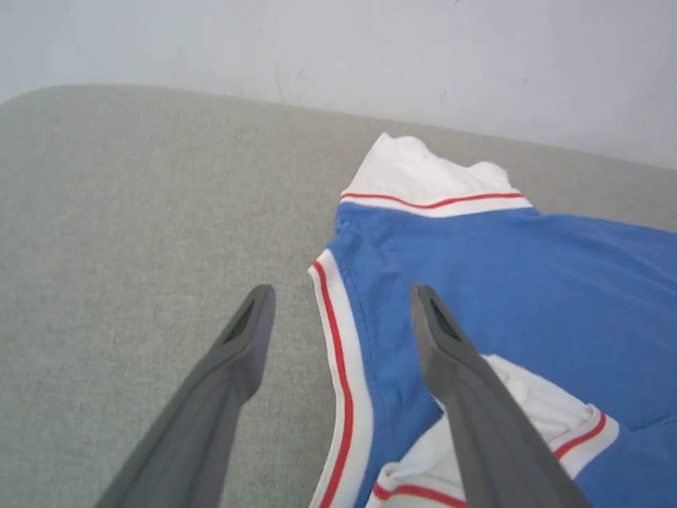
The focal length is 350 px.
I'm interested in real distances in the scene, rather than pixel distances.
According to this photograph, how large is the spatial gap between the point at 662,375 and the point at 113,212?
40.4cm

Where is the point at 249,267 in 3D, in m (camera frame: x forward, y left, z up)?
(0.235, 0.060, -0.009)

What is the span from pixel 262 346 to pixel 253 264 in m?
0.154

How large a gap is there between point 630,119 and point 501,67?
295mm

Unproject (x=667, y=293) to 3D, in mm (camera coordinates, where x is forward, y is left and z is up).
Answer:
(276, -284, -34)

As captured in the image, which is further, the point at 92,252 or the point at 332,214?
the point at 332,214

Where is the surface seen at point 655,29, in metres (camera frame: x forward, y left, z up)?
(0.512, -0.501, 0.358)

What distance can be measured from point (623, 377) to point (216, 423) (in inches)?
10.39

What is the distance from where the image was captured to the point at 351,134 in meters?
0.391

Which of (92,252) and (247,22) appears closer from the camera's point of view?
(92,252)

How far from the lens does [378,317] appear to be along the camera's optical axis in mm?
217

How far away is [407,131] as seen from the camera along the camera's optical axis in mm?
426

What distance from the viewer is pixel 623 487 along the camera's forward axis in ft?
0.546

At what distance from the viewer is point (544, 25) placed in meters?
0.517

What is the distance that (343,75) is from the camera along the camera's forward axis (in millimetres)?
572

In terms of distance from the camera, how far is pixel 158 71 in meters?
0.566

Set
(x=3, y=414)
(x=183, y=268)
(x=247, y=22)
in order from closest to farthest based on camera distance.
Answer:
(x=3, y=414), (x=183, y=268), (x=247, y=22)

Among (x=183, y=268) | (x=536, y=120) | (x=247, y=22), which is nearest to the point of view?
(x=183, y=268)

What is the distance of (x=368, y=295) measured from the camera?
0.223 m

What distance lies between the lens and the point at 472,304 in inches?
9.31

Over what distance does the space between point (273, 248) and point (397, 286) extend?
9.0 cm

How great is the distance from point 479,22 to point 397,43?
0.413 ft

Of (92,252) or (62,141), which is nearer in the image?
(92,252)
